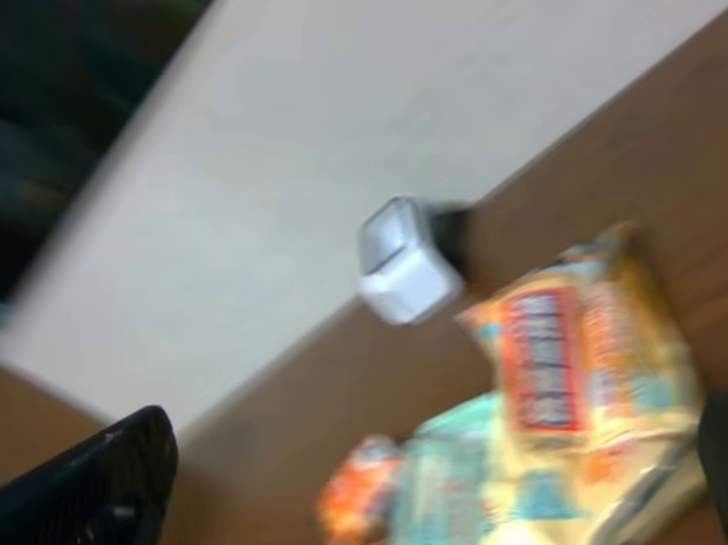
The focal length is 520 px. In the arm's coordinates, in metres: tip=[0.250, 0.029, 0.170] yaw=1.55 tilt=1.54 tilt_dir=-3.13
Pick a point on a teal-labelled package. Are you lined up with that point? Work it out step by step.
Teal-labelled package: at (439, 515)
Where the gripper would land if it went straight down: below the image
Error right in the image ≈ -0.136 m
Error up in the image ≈ 0.126 m
Image right, in the arm's axes = (cos(yaw), sin(yaw)) = (cos(1.55), sin(1.55)) = (0.021, 1.000)
Image up, in the arm's axes = (-sin(yaw), cos(yaw)) = (-1.000, 0.021)
Move = error right × image right + error up × image up = -0.136 × (0.021, 1.000) + 0.126 × (-1.000, 0.021) = (-0.129, -0.133) m
New position = tip + move = (0.250, 0.029) + (-0.129, -0.133) = (0.121, -0.104) m
Distance to move = √((-0.129)² + (-0.133)²) = 0.185 m
Lined up (within 0.02 m)? 0.185 ≥ 0.02, so no
